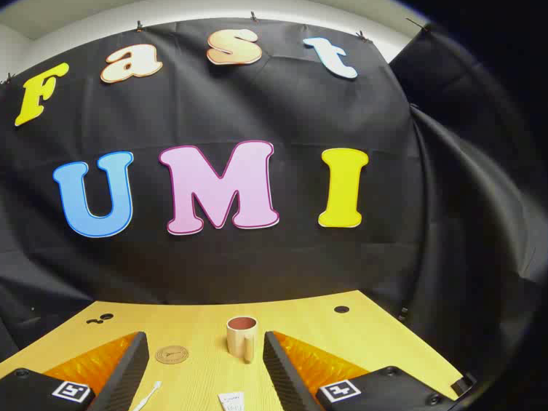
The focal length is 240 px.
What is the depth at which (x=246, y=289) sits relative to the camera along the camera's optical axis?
780 millimetres

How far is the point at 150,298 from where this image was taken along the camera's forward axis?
0.721 m

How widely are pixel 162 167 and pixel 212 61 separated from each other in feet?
1.562

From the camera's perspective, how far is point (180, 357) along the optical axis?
43.0 centimetres

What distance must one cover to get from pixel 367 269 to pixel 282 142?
61.1 cm

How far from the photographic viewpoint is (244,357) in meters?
0.429

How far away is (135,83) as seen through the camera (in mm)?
603

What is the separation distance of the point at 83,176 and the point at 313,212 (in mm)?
790

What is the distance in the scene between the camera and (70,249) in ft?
1.982

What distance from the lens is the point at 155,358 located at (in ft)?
1.344

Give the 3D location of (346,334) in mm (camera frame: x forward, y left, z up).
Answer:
(545, -232, -385)

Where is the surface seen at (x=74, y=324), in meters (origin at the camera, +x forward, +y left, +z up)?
(0.477, 0.650, -0.459)

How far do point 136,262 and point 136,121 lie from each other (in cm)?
55.6

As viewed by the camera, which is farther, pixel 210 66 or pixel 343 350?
pixel 210 66

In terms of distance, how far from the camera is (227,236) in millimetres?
726

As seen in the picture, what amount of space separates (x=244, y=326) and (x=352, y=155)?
69.8cm

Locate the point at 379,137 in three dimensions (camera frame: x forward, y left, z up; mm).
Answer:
(800, -420, 296)

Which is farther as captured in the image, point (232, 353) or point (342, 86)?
point (342, 86)

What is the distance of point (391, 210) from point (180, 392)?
91.9 centimetres

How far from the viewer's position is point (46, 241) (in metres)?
0.544

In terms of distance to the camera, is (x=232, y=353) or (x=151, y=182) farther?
(x=151, y=182)
